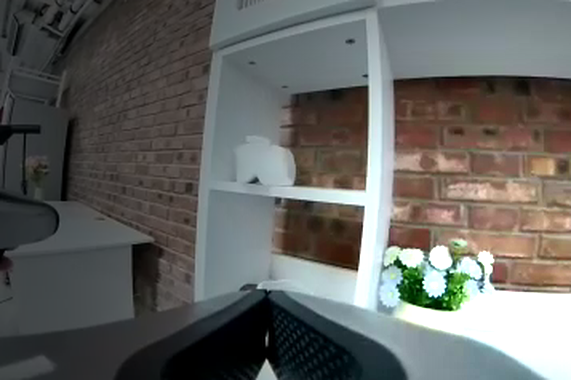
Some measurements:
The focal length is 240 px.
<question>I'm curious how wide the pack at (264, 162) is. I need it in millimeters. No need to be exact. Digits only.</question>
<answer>83</answer>
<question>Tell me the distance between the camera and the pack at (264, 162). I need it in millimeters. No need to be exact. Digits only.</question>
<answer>330</answer>
